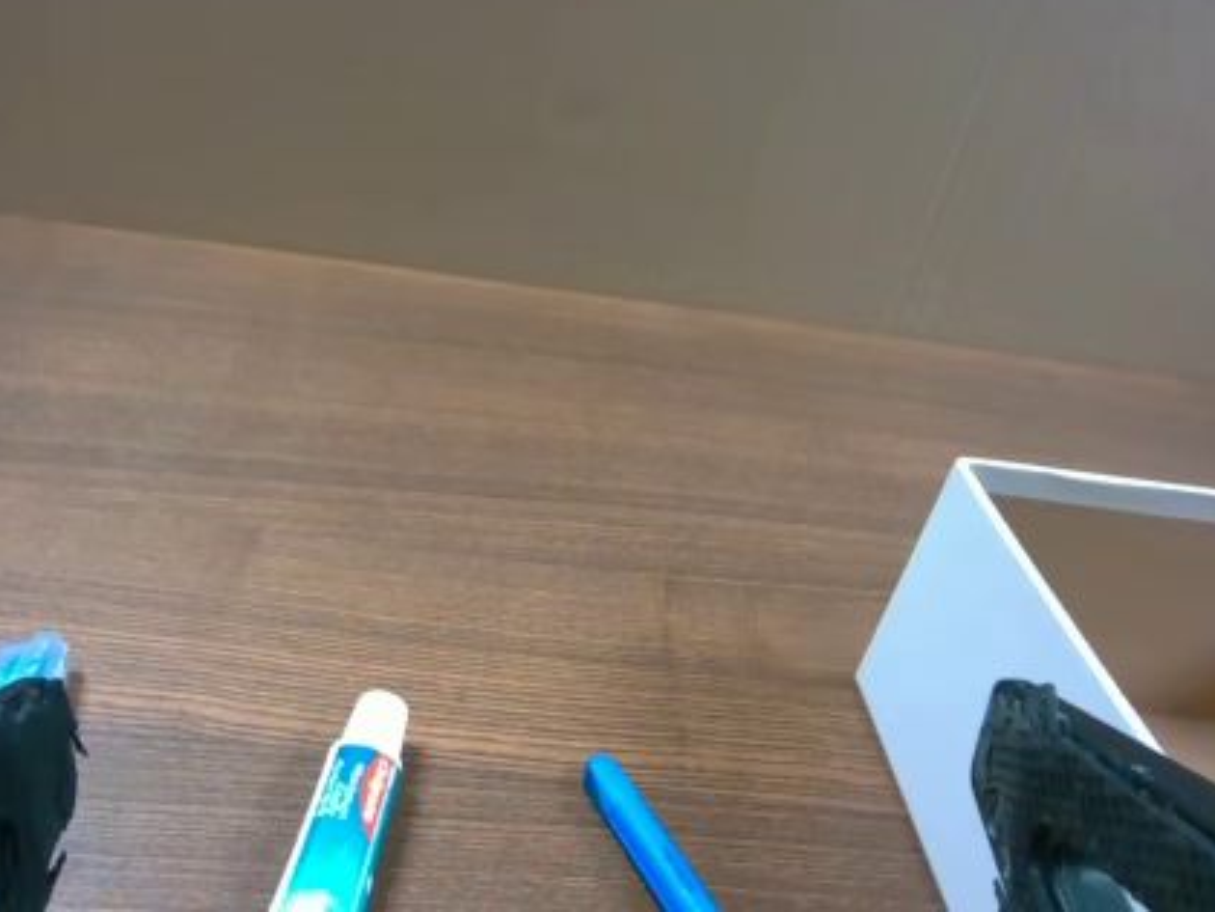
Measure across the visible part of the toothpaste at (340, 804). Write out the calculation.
Real span ≈ 2.3 cm
Opposite edges: (312, 794), (390, 824)
Span in pixels = √((390 - 312)² + (824 - 794)²) = 84 px
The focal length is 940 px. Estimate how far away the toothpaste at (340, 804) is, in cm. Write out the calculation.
Distance from the camera = focal length × real span / span in pixels = 940 × 2.3 / 84 = 25.7 cm
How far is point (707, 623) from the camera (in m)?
0.365
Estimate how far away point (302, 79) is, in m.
0.556
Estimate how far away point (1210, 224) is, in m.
0.598
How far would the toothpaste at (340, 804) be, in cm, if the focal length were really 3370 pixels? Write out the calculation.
Distance from the camera = focal length × real span / span in pixels = 3370 × 2.3 / 84 = 92.3 cm
